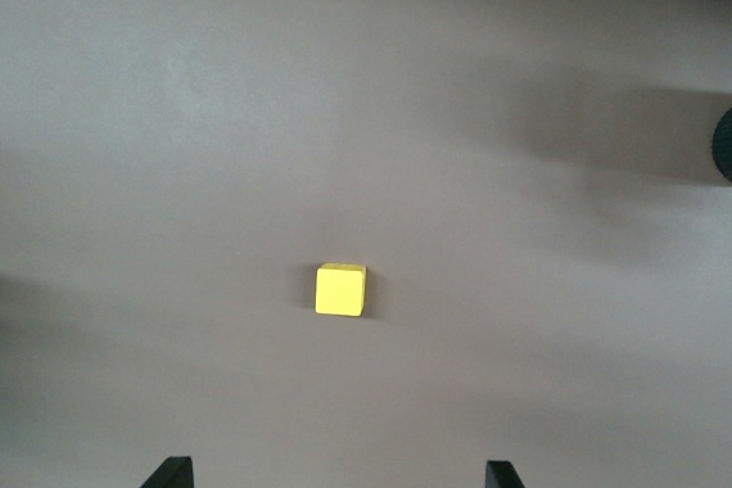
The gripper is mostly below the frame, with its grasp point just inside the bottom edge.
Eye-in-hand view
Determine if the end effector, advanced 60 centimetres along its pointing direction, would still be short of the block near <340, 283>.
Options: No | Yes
No
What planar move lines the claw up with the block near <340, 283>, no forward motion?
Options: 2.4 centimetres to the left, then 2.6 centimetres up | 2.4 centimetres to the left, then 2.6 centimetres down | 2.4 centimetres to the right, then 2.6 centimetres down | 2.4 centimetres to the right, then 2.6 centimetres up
2.4 centimetres to the left, then 2.6 centimetres up
